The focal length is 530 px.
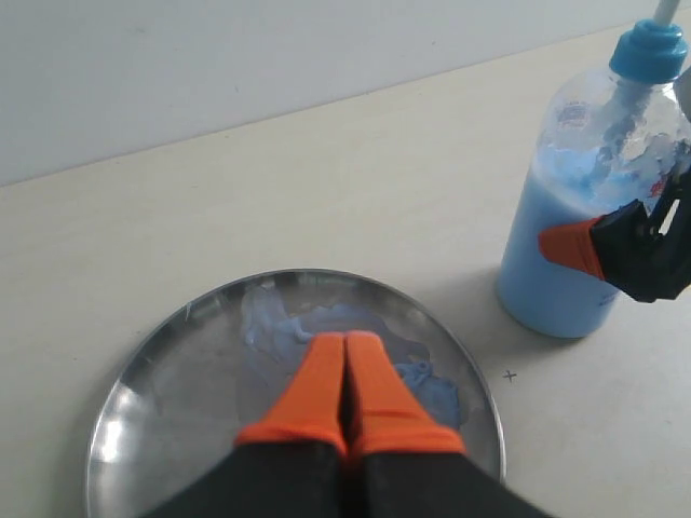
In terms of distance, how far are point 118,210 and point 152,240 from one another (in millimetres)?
56

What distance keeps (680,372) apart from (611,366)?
0.153 feet

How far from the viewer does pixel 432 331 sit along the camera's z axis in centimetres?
38.9

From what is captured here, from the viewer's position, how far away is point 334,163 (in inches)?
21.73

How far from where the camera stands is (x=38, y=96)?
48.0cm

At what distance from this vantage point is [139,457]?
1.097 ft

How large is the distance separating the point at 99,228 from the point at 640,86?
1.431 feet

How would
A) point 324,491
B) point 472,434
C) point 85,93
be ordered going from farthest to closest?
point 85,93 > point 472,434 > point 324,491

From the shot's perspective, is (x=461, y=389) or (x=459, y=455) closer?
(x=459, y=455)

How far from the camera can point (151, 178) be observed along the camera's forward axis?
53.6 cm

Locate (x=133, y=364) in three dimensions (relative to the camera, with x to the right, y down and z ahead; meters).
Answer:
(-0.146, 0.090, 0.372)

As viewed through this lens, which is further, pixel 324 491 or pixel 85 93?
pixel 85 93

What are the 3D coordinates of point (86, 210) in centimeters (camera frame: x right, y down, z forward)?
(-24.1, -2.3, 50.4)

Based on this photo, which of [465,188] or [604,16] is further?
[604,16]

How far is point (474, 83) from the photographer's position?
0.65m

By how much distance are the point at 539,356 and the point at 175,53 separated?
0.41 metres

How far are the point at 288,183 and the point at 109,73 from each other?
0.19 meters

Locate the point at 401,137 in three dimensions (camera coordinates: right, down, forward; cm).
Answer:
(6.3, -10.7, 58.0)

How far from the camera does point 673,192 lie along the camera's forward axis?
268 mm

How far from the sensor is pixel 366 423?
82 mm

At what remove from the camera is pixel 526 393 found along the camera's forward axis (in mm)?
369

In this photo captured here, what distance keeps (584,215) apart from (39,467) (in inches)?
14.41

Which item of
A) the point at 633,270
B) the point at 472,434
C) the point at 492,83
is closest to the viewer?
the point at 633,270
